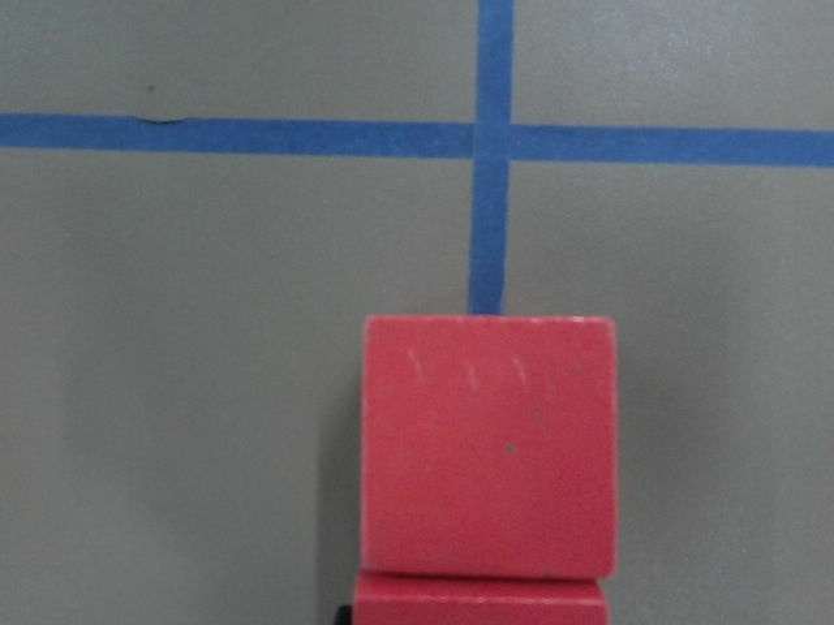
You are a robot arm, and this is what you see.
width of the resting red block at (490,410): 5 centimetres
the resting red block at (490,410) z-depth: 12 centimetres
